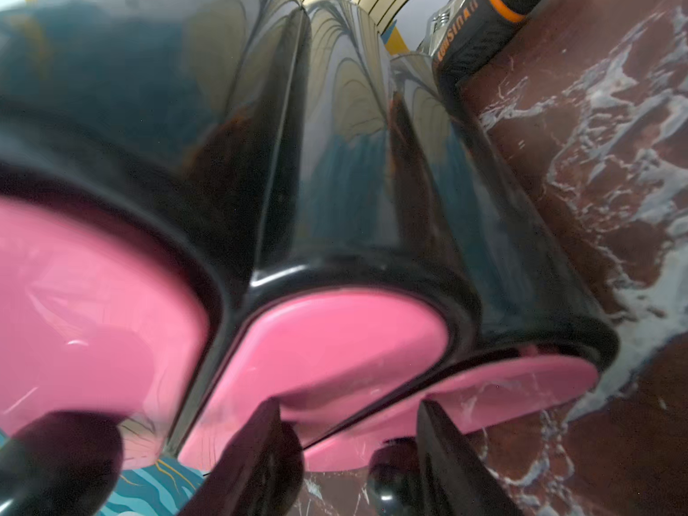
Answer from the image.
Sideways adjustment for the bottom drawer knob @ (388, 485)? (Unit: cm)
Roughly 1.6 centimetres right for the bottom drawer knob @ (388, 485).

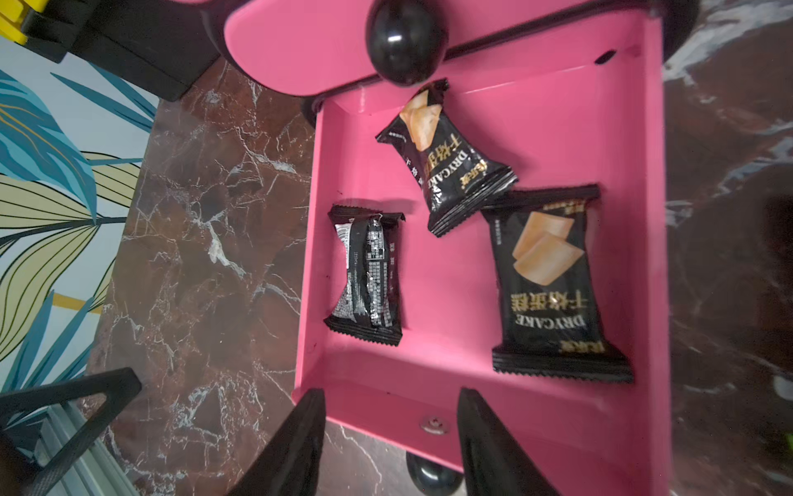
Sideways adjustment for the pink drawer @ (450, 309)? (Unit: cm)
Roughly 3.5 centimetres right for the pink drawer @ (450, 309).

